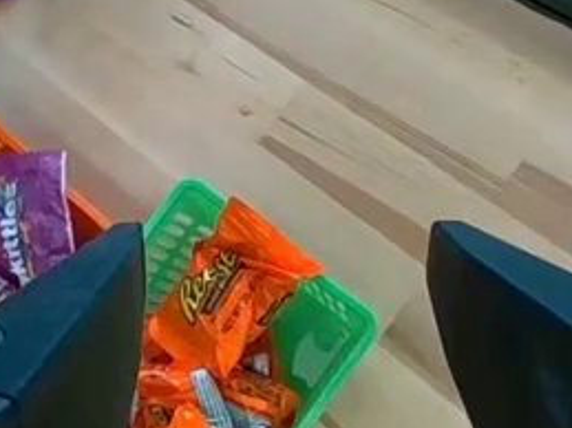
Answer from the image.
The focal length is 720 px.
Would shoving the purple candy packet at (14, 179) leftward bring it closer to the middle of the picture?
no
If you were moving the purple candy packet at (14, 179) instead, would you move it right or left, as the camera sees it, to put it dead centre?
right
